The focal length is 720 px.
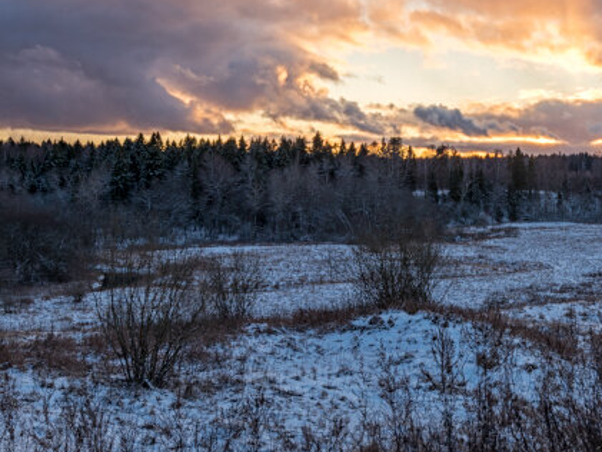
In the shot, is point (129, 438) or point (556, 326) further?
point (556, 326)

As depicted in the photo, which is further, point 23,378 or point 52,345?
point 52,345

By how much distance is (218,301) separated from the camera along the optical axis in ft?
68.6

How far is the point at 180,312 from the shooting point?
1607 cm

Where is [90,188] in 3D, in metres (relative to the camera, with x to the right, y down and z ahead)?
(-17.64, -3.83, 72.94)

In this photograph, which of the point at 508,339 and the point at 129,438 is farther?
the point at 508,339

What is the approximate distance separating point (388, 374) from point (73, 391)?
18.2ft

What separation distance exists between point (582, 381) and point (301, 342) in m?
7.70

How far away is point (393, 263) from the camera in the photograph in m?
21.4

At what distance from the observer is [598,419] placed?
8.35 metres

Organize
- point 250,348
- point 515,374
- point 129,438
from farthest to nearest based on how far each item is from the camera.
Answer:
point 250,348
point 515,374
point 129,438

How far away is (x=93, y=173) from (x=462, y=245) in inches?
1600

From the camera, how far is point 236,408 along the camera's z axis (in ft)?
44.4

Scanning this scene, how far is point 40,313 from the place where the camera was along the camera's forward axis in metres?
30.3

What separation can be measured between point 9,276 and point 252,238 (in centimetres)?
2924

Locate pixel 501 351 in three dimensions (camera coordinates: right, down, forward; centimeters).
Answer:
(459, 287, 1599)

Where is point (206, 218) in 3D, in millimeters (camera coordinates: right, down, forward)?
(-8738, -1107, 81900)

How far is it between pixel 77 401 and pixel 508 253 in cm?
3970

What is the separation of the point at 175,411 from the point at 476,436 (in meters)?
6.77

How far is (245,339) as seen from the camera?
18.9 metres

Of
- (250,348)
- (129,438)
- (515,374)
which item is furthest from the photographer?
(250,348)

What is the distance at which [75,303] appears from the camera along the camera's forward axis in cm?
3255

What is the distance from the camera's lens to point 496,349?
15641 mm
